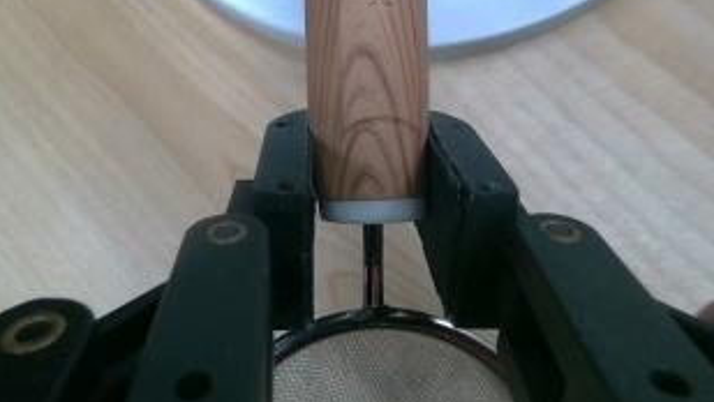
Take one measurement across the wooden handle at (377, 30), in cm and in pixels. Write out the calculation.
Actual span ≈ 2.3 cm
Edge pixels: (305, 32), (426, 29)
Span in pixels = √((426 - 305)² + (32 - 29)²) = 121 px
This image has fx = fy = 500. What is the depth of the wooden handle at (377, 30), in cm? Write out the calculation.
Depth = focal length × actual span / span in pixels = 500 × 2.3 / 121 = 9.5 cm
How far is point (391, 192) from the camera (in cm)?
9.2
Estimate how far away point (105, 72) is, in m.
0.171
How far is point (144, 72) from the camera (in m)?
0.169
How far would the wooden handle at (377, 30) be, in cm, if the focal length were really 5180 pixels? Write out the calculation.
Depth = focal length × actual span / span in pixels = 5180 × 2.3 / 121 = 98.5 cm
